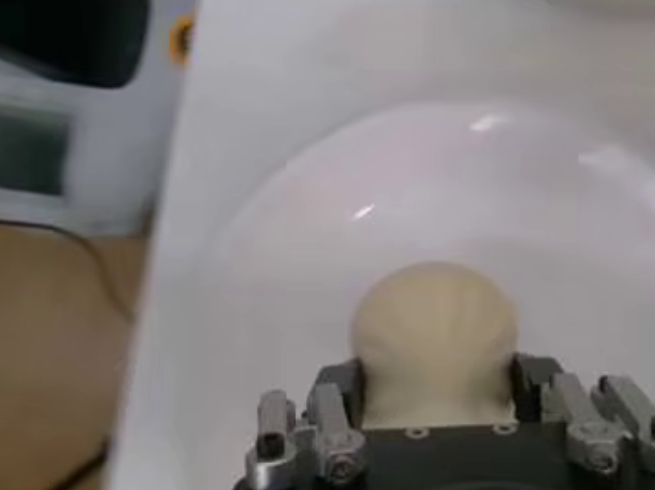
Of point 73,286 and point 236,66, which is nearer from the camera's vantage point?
point 236,66

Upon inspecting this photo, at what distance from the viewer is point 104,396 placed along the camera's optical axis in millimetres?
1175

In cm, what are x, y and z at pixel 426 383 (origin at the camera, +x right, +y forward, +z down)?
(3.3, 20.1, 4.6)

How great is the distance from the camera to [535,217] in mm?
316

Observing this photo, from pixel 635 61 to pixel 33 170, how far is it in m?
0.876

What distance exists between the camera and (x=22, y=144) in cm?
95.1

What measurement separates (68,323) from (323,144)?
3.292 feet

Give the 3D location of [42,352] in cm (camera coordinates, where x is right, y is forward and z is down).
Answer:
(-51.8, 119.7, 19.8)

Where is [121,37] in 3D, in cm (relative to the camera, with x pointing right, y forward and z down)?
(-29.3, 91.1, -30.1)

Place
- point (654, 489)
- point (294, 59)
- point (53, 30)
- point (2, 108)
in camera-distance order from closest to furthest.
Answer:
point (654, 489) → point (294, 59) → point (53, 30) → point (2, 108)

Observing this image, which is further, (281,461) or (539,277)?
(539,277)

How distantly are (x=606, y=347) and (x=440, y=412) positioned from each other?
155 mm

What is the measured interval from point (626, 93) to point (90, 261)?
3.492ft

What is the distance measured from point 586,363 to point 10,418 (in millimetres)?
1170

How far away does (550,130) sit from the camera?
0.316 m

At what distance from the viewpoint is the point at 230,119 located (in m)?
0.350

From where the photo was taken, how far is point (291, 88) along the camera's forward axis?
1.138 ft

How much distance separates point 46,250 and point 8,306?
12.6 cm

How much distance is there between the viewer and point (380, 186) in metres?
0.328

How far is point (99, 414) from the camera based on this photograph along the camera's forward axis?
3.854ft

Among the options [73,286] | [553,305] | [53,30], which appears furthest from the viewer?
[73,286]

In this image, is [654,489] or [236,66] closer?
[654,489]

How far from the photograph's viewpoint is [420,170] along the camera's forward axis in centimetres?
32.5
